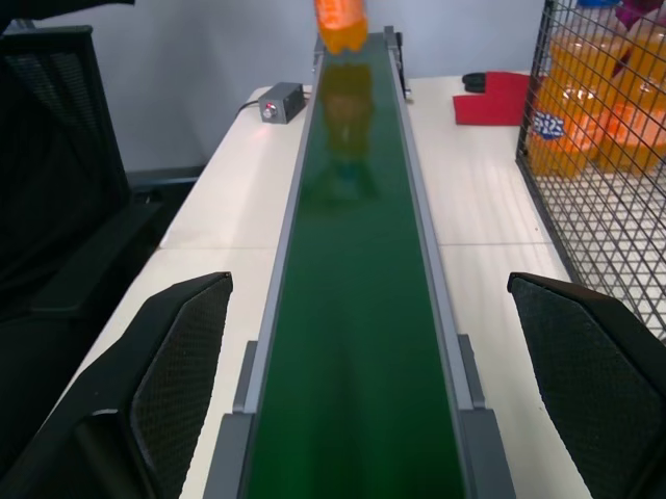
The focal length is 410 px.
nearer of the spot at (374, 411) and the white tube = No white tube in view
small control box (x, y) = (282, 102)
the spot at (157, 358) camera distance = 0.064 m
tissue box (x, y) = Not in this picture
